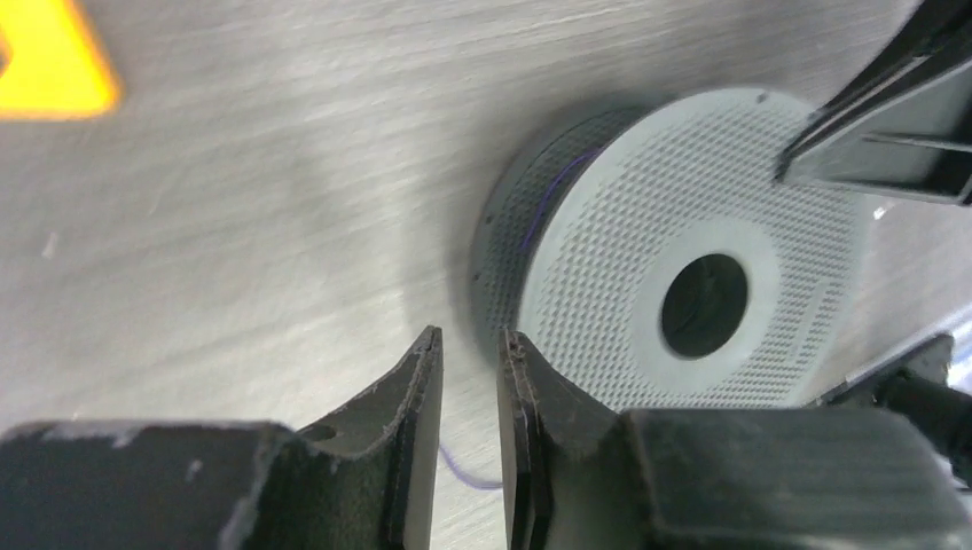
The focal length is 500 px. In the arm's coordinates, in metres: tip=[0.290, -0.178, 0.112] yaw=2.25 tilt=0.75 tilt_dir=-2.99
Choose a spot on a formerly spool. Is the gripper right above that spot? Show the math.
Formerly spool: at (666, 266)
Where the gripper would land: (389, 268)
Gap right in the image ≈ 0.105 m
Gap up in the image ≈ 0.006 m
Image right, in the arm's axes = (cos(yaw), sin(yaw)) = (cos(2.25), sin(2.25)) = (-0.628, 0.778)
Image up, in the arm's axes = (-sin(yaw), cos(yaw)) = (-0.778, -0.628)
Move = gap right * image right + gap up * image up = 0.105 * (-0.628, 0.778) + 0.006 * (-0.778, -0.628) = (-0.071, 0.078) m
Target = tip + move = (0.290, -0.178) + (-0.071, 0.078) = (0.219, -0.100) m
Length of the move = sqrt((-0.071)^2 + 0.078^2) = 0.105 m
Lined up (within 0.02 m)? 0.105 >= 0.02, so no
